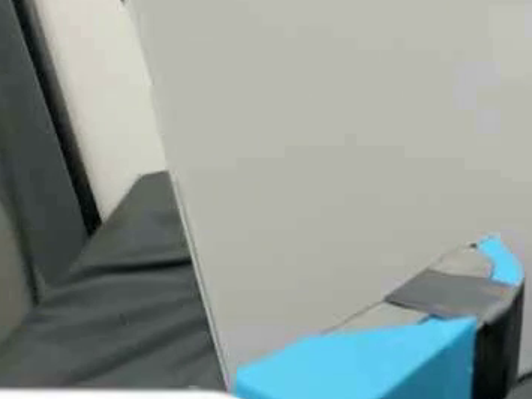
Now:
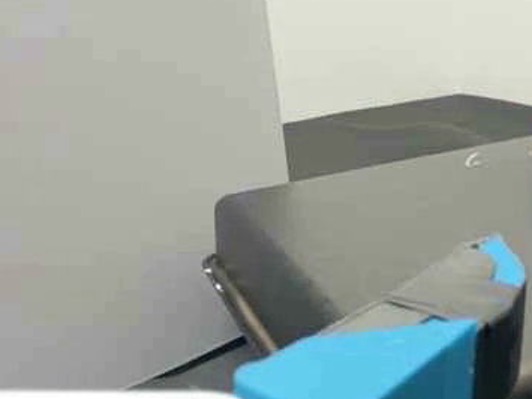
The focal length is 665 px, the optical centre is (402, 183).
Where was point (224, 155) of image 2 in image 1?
out of view
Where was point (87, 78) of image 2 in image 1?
[447, 57]
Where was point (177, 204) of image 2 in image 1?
[521, 198]
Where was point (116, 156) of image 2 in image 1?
[467, 144]
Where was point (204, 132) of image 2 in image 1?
out of view
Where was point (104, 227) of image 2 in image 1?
[451, 221]
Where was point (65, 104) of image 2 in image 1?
[424, 86]
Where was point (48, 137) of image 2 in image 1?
[407, 122]
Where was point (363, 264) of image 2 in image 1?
out of view
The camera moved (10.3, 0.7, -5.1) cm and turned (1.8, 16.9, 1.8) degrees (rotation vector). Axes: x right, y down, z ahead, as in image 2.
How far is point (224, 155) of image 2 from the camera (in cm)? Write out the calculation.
In image 1: out of view, so can't triangulate
Depth by eye ≈ 46.2 cm
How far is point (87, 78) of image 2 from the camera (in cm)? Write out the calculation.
In image 1: (447, 57)
Lens distortion: too large to triangulate
Depth by eye ≈ 39.8 cm
